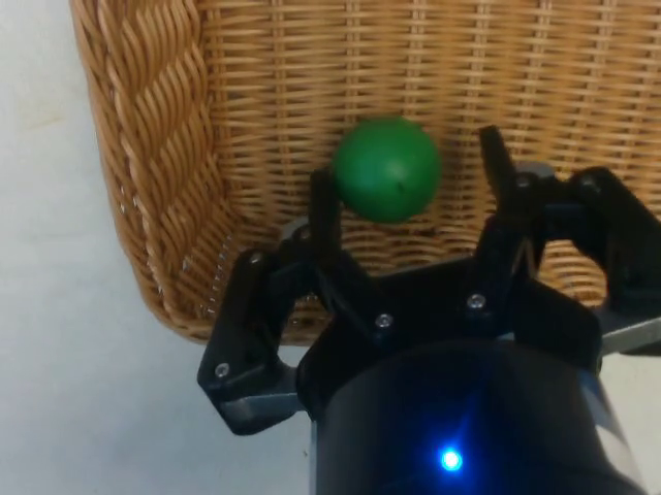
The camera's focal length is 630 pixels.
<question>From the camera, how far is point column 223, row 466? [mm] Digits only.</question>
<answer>400</answer>
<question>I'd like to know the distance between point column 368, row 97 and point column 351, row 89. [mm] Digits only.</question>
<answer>8</answer>
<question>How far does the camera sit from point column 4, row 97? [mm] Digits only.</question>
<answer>273</answer>
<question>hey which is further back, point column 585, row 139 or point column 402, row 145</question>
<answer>point column 585, row 139</answer>
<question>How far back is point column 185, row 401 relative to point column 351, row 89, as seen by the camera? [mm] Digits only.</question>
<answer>110</answer>
